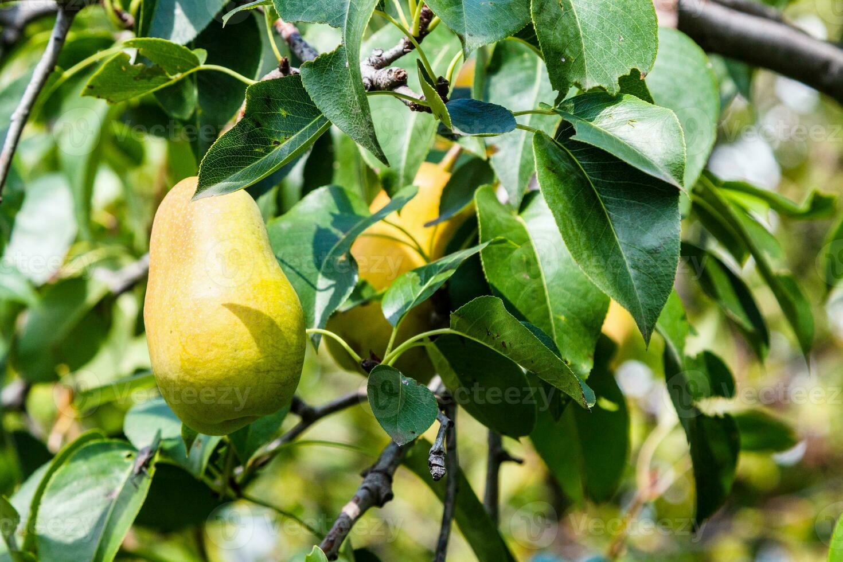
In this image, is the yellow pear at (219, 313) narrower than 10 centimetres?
Yep.
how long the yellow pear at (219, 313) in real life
It measures roughly 8.9 centimetres.
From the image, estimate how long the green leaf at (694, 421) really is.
Probably 10.3 centimetres.
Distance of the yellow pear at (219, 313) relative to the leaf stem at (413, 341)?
Just about 8.8 centimetres.
